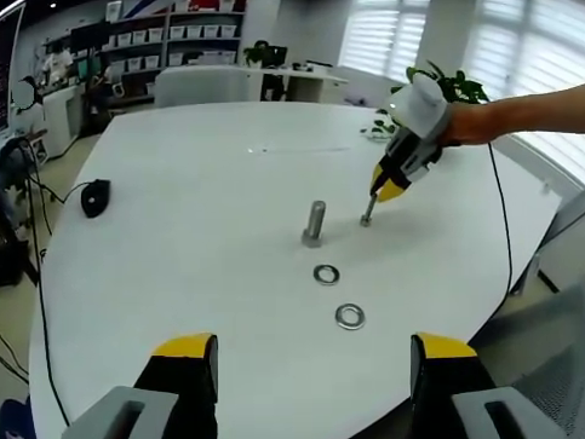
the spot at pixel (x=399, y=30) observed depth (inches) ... 97.6
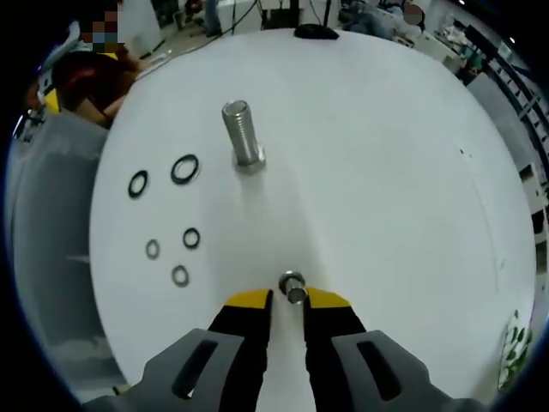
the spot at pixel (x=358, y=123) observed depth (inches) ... 7.1
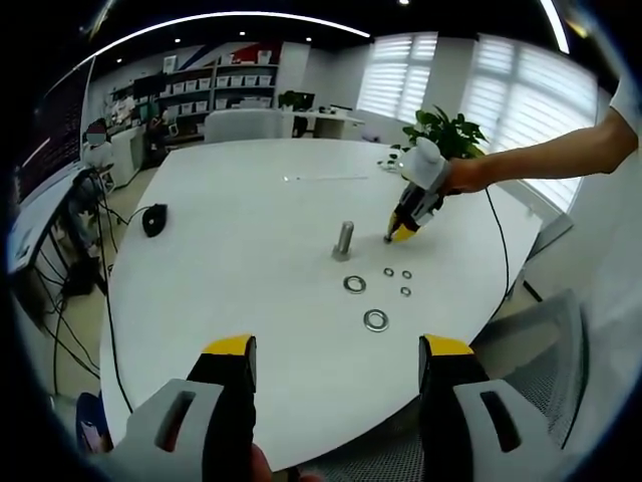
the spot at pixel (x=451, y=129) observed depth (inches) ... 29.6
